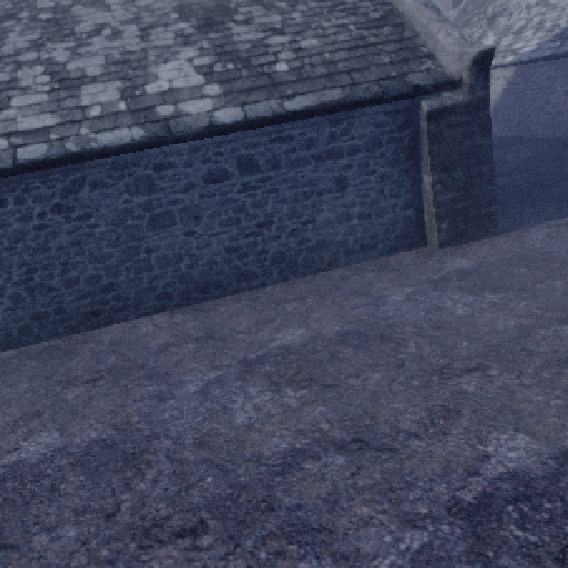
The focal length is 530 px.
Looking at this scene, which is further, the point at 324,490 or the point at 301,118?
the point at 301,118

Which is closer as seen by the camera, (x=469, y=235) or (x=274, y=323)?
(x=274, y=323)

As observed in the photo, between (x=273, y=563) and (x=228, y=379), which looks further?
(x=228, y=379)

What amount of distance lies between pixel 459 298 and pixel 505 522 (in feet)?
13.3

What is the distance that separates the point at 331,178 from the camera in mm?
9141

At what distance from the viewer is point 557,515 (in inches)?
154

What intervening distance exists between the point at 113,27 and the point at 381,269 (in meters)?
6.49

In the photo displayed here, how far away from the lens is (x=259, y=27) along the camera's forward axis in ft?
31.0

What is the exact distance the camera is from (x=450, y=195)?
371 inches

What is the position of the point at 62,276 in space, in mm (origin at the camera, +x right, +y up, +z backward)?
(-3578, 137, -8396)

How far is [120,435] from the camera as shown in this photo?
5.69 m

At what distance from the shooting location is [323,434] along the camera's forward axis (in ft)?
17.0

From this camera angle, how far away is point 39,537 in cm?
447

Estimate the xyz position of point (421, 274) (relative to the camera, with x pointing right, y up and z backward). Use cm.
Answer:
(219, 17, -868)

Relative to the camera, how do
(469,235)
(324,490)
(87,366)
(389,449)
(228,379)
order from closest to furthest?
(324,490), (389,449), (228,379), (87,366), (469,235)

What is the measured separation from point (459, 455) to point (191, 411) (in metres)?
2.80

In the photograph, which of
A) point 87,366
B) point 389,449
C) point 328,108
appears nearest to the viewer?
point 389,449

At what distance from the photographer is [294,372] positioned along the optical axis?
6357 millimetres

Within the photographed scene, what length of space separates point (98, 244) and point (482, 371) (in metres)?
5.92

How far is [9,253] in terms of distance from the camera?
26.5ft

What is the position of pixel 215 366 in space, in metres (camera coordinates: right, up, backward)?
(-0.89, -1.03, -6.84)

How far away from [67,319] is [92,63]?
437 centimetres

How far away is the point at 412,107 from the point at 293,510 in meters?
7.20
